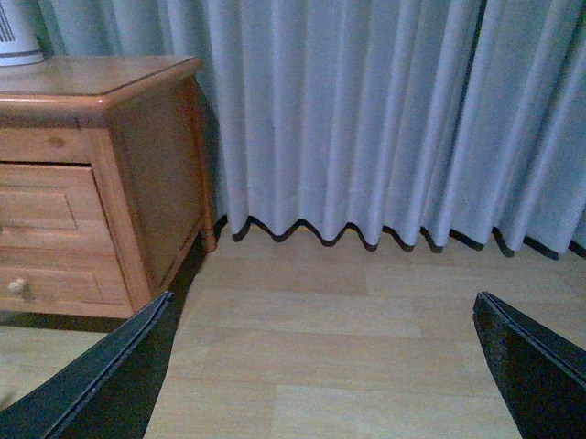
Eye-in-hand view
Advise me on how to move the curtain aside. Grip the fabric gently and slide it sideways.
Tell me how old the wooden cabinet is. I can't tell the cabinet's age from a photo.
The nightstand seen at (x=150, y=209) or the surface at (x=189, y=192): which one is nearer the camera? Looks like the nightstand seen at (x=150, y=209).
Taking depth into account, what's the distance between the surface at (x=39, y=284) and the surface at (x=518, y=324), in millimetres? Roughly is fine. Somewhere around 759 millimeters.
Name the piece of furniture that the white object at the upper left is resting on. The wooden cabinet with drawers.
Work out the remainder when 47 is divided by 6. The remainder is 5, since 6 times 7 is 42.
what depth is the surface at (x=45, y=33) at
Answer in millimetres. Roughly is fine. Close to 808 millimeters.
So how far is the surface at (x=539, y=188) from the nightstand seen at (x=150, y=209), in millimetres? Roughly is fine. Estimated: 904 millimeters.
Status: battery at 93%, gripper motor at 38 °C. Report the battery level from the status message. The battery level is 93%.
